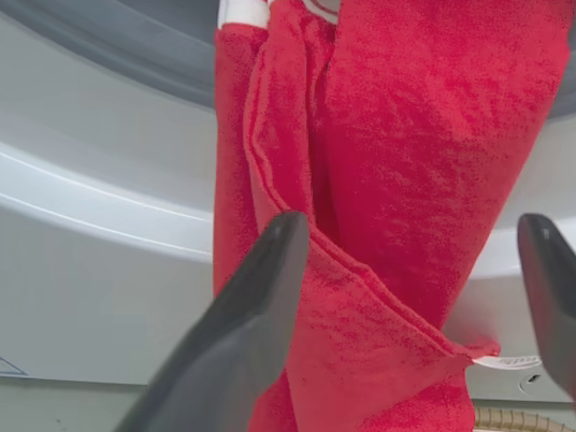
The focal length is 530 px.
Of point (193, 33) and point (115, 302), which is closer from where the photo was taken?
point (193, 33)

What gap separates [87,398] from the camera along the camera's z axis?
43.5cm

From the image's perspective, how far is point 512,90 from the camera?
0.14 m

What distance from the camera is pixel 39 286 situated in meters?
0.29

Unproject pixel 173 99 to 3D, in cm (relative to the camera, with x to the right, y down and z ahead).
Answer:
(-3.9, -4.1, 19.7)

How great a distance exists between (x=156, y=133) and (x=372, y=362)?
0.12 meters

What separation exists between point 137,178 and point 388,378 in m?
0.13

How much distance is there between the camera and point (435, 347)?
7.09 inches

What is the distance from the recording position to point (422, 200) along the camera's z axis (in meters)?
0.16

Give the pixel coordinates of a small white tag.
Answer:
(506, 361)

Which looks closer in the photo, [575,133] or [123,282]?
[575,133]

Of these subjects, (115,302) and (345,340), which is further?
(115,302)

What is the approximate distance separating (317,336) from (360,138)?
6.5 centimetres

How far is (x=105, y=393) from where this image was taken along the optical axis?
43.4 cm

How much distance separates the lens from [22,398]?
0.44 m

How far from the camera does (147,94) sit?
0.647ft

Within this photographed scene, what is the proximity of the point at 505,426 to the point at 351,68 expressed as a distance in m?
0.22

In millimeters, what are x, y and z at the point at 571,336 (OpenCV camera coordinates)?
(40, 18, 72)
